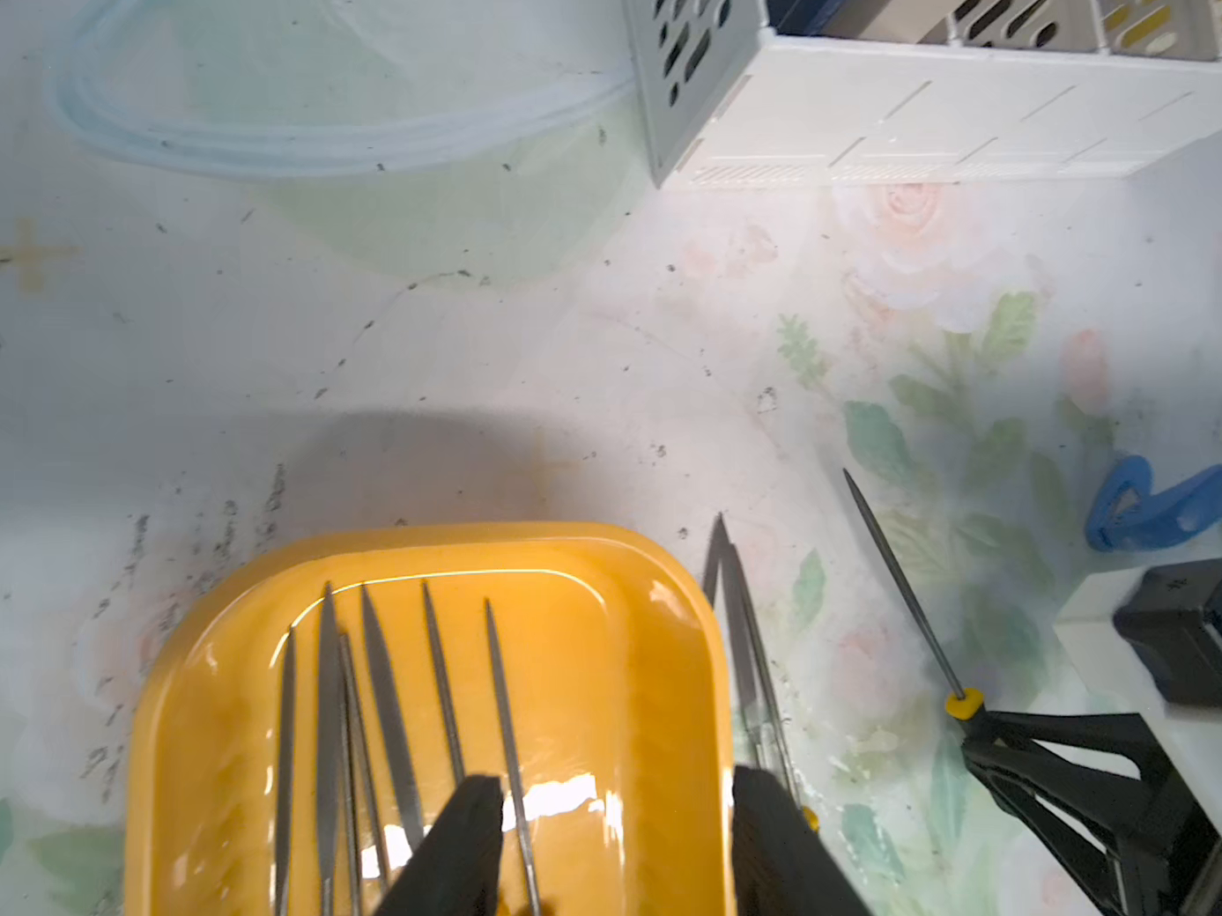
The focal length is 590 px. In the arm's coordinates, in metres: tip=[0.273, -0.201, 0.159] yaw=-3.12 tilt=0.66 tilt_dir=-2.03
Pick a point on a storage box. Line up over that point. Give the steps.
Storage box: at (613, 677)
Where the gripper would land: (489, 621)
Offset right in the picture ≈ 0.051 m
Offset up in the picture ≈ -0.025 m
Picture right, in the arm's axes = (cos(yaw), sin(yaw)) = (cos(-3.12), sin(-3.12)) = (-1.000, -0.022)
Picture up, in the arm's axes = (-sin(yaw), cos(yaw)) = (0.022, -1.000)
Move = offset right × picture right + offset up × picture up = 0.051 × (-1.000, -0.022) + (-0.025) × (0.022, -1.000) = (-0.052, 0.024) m
Target = tip + move = (0.273, -0.201) + (-0.052, 0.024) = (0.221, -0.177) m
Length of the move = √((-0.052)² + 0.024²) = 0.057 m
Lined up before the move (within 0.02 m)? 0.057 ≥ 0.02, so no
